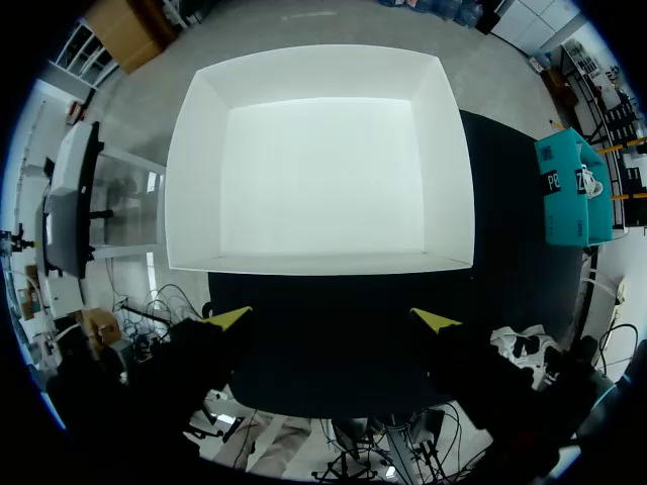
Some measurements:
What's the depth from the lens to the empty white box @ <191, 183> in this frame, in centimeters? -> That's 26.7 cm.
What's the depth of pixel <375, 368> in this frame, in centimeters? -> That's 36.0 cm.
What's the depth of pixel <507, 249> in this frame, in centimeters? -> That's 34.7 cm.
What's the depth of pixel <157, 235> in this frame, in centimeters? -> That's 113.6 cm.
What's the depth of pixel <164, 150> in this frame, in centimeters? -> That's 123.1 cm.
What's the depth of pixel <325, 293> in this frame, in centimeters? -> That's 35.7 cm.
